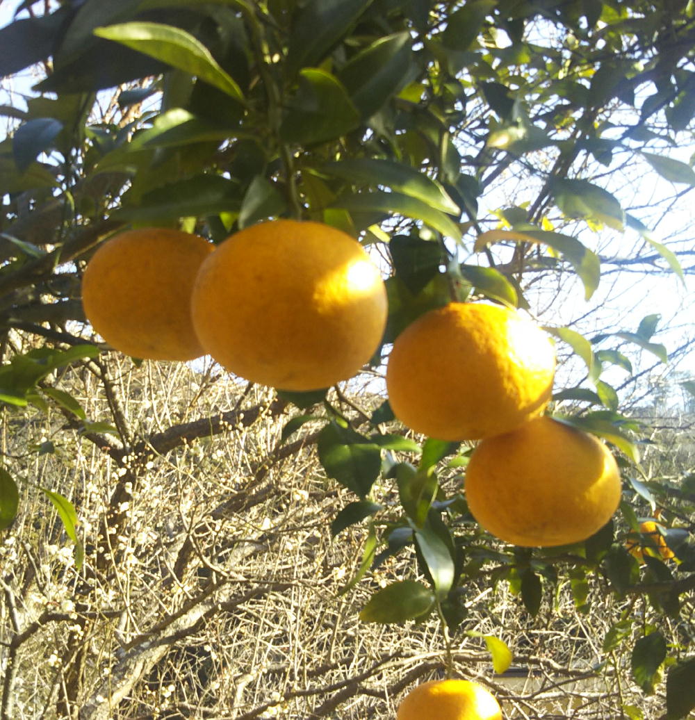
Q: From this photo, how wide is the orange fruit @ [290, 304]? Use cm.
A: Best guess: 7.9 cm.
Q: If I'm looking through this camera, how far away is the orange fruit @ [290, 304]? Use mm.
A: Roughly 393 mm from the viewpoint.
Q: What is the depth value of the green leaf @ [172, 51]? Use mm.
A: Depth: 365 mm.
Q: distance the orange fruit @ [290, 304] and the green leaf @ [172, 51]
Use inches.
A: approx 4.2 in
